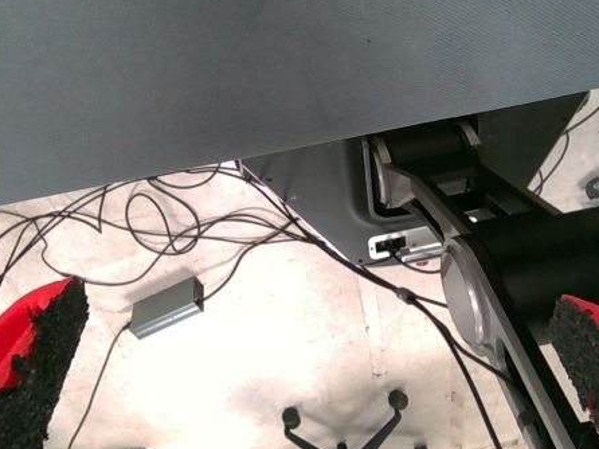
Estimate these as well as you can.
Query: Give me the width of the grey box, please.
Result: 0.09 m
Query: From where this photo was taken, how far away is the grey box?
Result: 1.42 m
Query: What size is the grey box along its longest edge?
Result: 0.22 m
